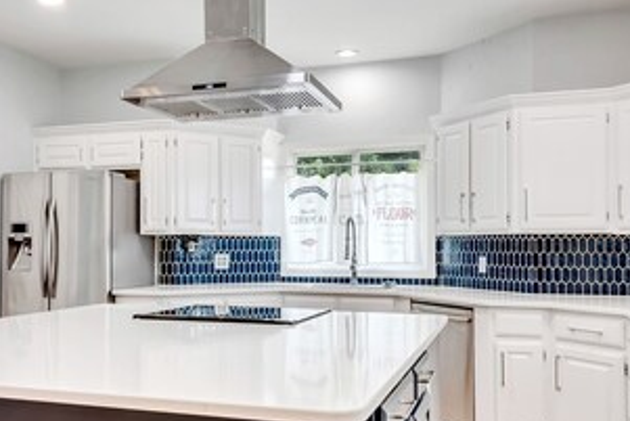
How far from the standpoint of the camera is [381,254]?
5.34m

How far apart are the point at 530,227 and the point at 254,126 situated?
229cm

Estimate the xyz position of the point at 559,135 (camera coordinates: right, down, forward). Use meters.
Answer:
(1.46, -0.44, 4.16)

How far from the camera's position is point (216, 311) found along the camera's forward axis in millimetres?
2966

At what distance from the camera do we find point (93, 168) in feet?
17.1

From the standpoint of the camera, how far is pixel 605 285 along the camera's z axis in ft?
14.1

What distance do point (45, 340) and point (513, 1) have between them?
336cm

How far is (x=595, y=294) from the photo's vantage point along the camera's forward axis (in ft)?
14.2

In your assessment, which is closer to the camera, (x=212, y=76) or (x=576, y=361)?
(x=212, y=76)

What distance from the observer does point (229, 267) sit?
5.50 m

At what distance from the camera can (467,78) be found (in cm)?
500

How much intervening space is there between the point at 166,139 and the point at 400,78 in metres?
1.85

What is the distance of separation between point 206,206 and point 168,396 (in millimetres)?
3834

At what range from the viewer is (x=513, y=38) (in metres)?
4.67

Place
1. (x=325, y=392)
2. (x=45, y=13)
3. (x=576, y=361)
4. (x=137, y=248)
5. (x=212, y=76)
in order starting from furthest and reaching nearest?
(x=137, y=248) > (x=45, y=13) > (x=576, y=361) > (x=212, y=76) > (x=325, y=392)

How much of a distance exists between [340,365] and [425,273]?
3529mm

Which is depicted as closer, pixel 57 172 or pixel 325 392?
pixel 325 392

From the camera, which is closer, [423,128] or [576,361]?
[576,361]

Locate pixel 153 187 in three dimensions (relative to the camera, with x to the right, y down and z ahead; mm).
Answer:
(-1224, -161, 5066)

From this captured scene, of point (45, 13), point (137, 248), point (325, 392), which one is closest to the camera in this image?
point (325, 392)

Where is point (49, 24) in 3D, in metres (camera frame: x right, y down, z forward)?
(-1.79, -1.24, 4.58)

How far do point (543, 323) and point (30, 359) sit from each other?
9.48 ft

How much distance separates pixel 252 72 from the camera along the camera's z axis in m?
2.78
